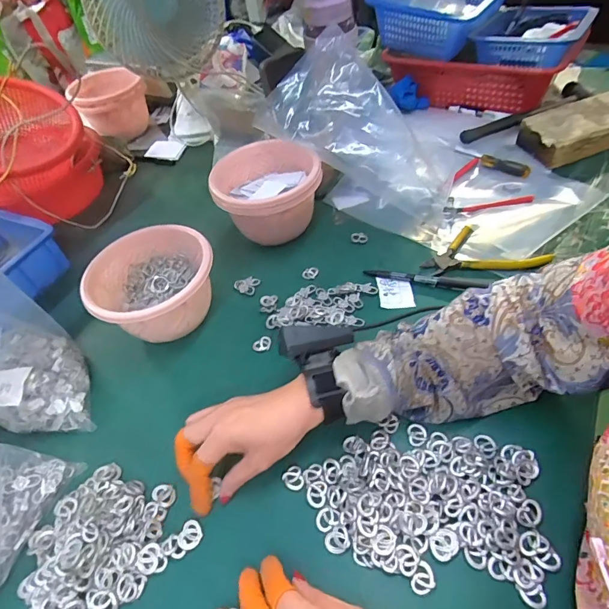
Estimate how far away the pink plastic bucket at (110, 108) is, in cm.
88.4
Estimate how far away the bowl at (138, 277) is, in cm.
51.6
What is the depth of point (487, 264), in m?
0.54
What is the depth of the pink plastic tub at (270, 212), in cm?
60.7
